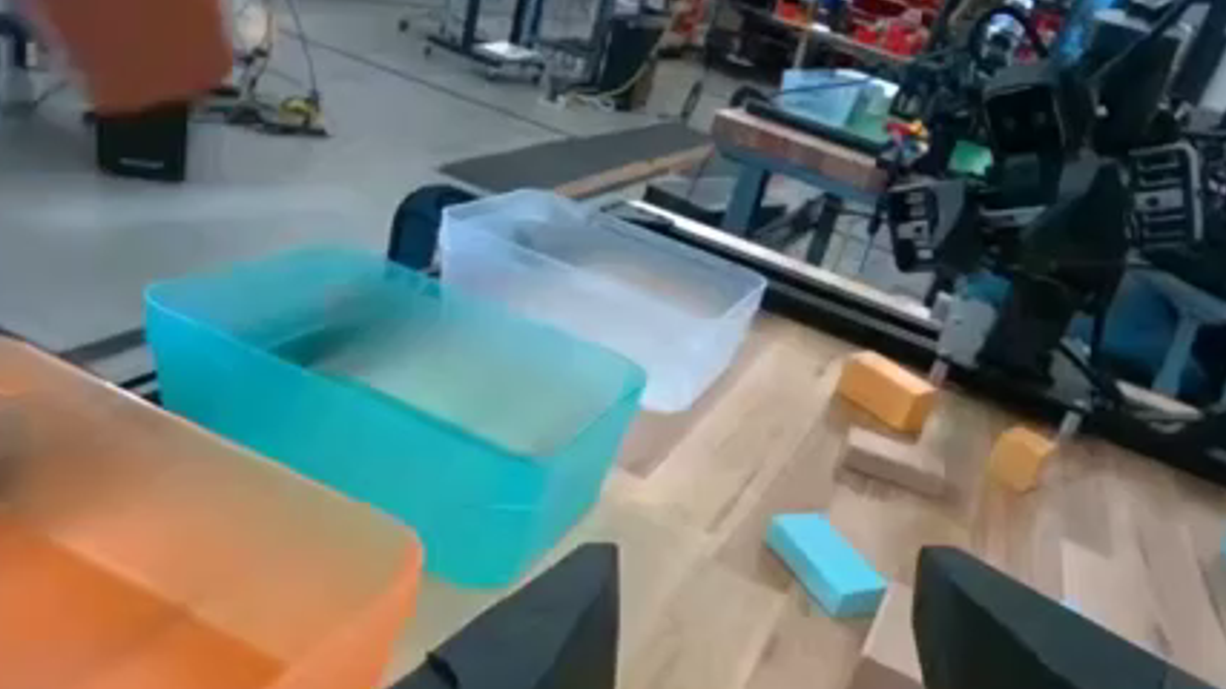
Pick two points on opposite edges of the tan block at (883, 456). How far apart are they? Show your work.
Actual size ≈ 6.2 cm
Opposite edges: (848, 444), (945, 478)
Apparent size = sqrt((945 - 848)^2 + (478 - 444)^2) = 103 px
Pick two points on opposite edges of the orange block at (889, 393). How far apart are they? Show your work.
Actual size ≈ 6.5 cm
Opposite edges: (846, 370), (929, 415)
Apparent size = sqrt((929 - 846)^2 + (415 - 370)^2) = 94 px
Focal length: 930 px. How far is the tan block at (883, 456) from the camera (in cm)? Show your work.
Depth = focal length * actual size / apparent size = 930 * 6.2 / 103 = 56.0 cm
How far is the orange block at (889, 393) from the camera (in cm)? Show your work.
Depth = focal length * actual size / apparent size = 930 * 6.5 / 94 = 64.3 cm
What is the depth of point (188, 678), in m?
0.291
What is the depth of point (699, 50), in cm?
414.3
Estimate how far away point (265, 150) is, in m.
3.750
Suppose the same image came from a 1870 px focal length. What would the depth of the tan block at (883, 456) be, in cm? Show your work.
Depth = focal length * actual size / apparent size = 1870 * 6.2 / 103 = 112.6 cm
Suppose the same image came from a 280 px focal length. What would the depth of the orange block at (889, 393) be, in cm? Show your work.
Depth = focal length * actual size / apparent size = 280 * 6.5 / 94 = 19.4 cm
